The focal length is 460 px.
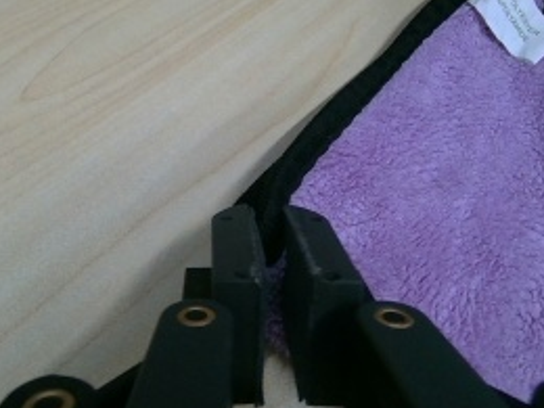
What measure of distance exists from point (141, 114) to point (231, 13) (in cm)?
5.6

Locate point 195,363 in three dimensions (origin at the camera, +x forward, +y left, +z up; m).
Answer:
(0.060, 0.010, -0.021)

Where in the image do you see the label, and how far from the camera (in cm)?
(517, 15), 17.2 cm

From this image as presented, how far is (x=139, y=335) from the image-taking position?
0.102 meters

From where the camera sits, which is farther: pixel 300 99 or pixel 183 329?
pixel 300 99

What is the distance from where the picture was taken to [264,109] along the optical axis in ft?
0.475

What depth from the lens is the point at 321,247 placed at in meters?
0.085

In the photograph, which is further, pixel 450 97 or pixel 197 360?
pixel 450 97

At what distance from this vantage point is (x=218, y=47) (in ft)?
0.502

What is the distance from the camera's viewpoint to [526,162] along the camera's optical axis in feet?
0.443

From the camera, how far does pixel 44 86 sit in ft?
0.423

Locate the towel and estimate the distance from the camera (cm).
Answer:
(492, 191), 12.5 cm

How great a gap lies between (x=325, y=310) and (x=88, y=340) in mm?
57

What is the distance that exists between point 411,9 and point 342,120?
85 mm

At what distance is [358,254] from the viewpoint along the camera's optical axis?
103 mm

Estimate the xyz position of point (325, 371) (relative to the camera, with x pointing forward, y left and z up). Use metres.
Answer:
(0.078, -0.009, -0.028)

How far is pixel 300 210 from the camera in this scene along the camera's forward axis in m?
0.098

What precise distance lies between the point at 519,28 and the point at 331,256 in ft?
0.455

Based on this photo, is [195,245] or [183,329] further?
[195,245]
